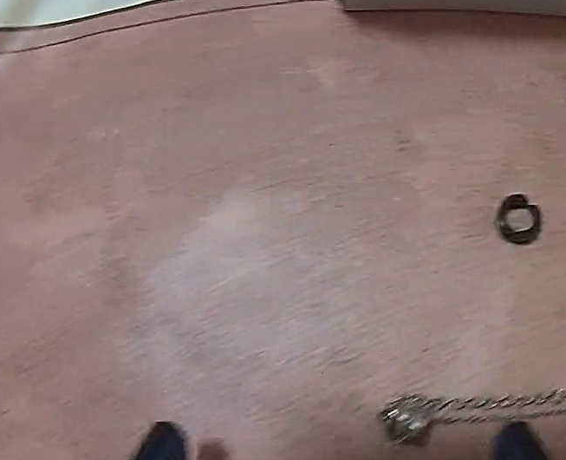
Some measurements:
Prompt: From the camera's point of view, which is nearer: the spot at [91, 53] or the spot at [364, 181]?
[a] the spot at [364, 181]
[b] the spot at [91, 53]
Response: a

Prompt: Tell me if the spot at [215, 456] is beyond 9 cm from the camera.
[a] Yes
[b] No
Response: a

Prompt: If you measured from the camera, would the spot at [528, 350] or the spot at [132, 145] be closer?
[a] the spot at [528, 350]
[b] the spot at [132, 145]
Response: a

Prompt: What's the range from the camera to the spot at [190, 38]?
[a] 34.1 cm
[b] 18.3 cm
Response: b

Prompt: So how far away from us is the spot at [2, 293] in this picture?
[a] 57.4 cm
[b] 16.0 cm
[c] 108.8 cm
[d] 30.3 cm
Response: b

